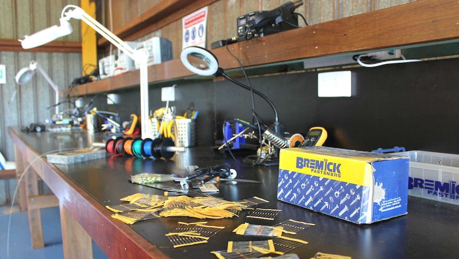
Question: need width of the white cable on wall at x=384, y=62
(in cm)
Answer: ~0.8 cm

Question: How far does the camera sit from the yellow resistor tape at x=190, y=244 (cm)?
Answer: ~91.5 cm

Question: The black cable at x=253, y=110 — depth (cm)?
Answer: ~150.6 cm

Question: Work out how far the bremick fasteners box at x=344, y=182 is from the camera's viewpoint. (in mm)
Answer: ~985 mm

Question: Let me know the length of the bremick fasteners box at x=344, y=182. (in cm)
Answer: ~24.4 cm

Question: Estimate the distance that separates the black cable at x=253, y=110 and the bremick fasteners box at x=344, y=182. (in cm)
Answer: ~56.3 cm

